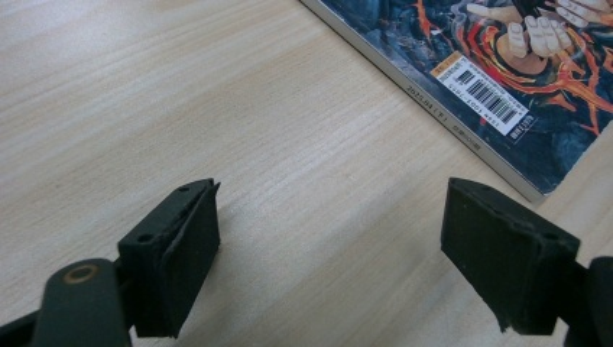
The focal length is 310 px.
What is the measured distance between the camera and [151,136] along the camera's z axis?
11.9cm

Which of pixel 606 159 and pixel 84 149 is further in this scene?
pixel 606 159

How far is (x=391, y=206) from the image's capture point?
11.7 cm

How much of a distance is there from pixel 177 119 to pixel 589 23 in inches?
7.82

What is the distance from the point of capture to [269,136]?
0.12 metres

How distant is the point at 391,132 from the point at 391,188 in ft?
0.08

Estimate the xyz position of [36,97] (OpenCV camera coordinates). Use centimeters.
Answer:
(-10.4, -2.9, 12.0)

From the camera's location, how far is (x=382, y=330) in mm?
100

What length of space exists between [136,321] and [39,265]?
0.06 m

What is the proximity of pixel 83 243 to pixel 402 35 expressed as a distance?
0.489 ft

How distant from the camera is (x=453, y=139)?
13.2cm

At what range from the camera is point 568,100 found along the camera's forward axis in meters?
0.13

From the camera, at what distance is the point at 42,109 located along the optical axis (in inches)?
4.66

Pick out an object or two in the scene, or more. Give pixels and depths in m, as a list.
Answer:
- magazine (505, 65): 0.139 m

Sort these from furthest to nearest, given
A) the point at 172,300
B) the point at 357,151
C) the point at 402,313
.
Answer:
the point at 357,151 > the point at 402,313 > the point at 172,300

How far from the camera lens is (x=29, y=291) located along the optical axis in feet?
0.31

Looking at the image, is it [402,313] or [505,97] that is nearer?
[402,313]

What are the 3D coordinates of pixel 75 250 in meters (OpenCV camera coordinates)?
(-0.075, 0.025, 0.101)
